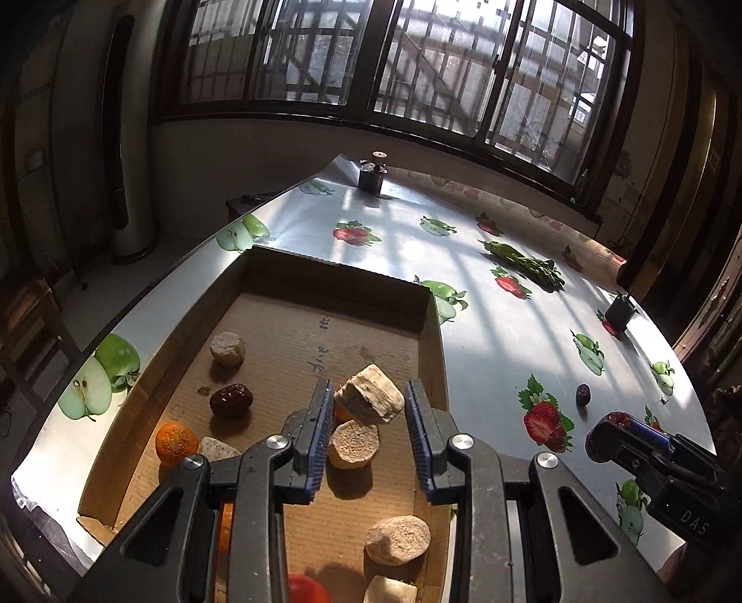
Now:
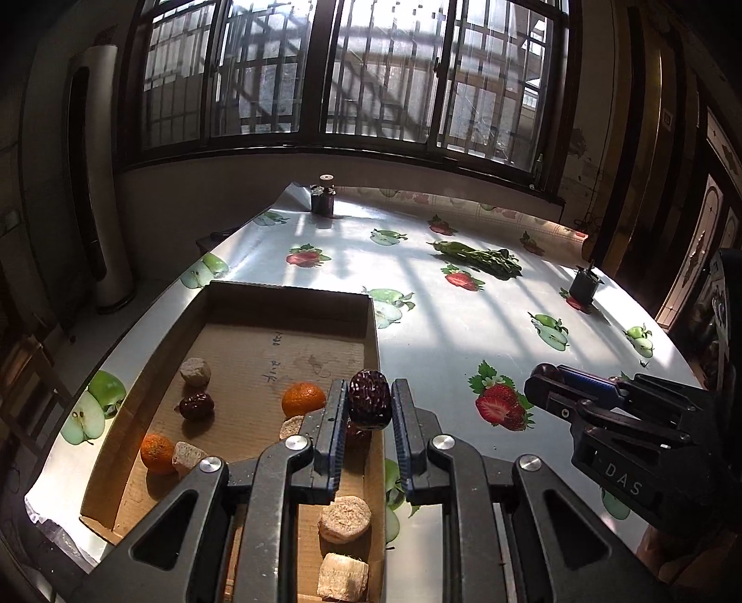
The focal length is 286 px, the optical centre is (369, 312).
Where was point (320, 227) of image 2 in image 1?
[368, 204]
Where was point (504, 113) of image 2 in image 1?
[556, 122]
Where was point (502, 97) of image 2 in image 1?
[556, 106]
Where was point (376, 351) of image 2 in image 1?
[441, 350]
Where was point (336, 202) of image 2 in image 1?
[385, 182]
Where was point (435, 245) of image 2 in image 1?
[485, 243]
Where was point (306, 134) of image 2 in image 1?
[354, 109]
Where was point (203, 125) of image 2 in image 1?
[247, 86]
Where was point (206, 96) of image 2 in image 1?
[253, 58]
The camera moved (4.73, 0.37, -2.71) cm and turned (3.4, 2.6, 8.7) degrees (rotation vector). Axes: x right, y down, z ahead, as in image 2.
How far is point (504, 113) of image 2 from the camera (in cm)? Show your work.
Match in image 1: (556, 122)
Lens distortion: too large to triangulate
Depth by eye ≈ 108.4 cm
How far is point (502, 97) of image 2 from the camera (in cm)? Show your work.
Match in image 1: (556, 106)
Lens distortion: too large to triangulate
Depth by eye ≈ 103.5 cm
